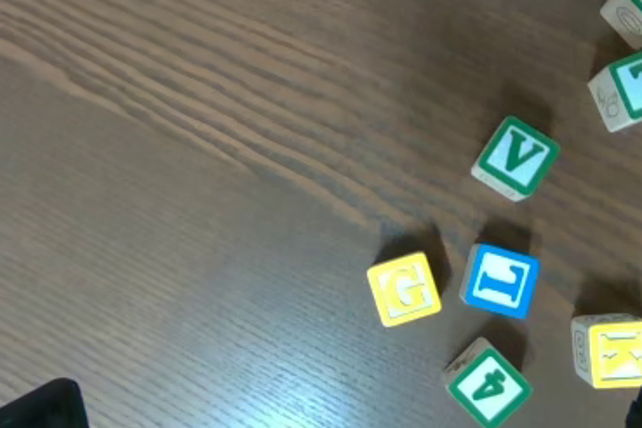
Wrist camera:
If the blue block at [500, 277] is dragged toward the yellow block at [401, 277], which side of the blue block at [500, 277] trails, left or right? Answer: Right
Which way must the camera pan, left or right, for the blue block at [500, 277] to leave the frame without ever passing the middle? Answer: Left
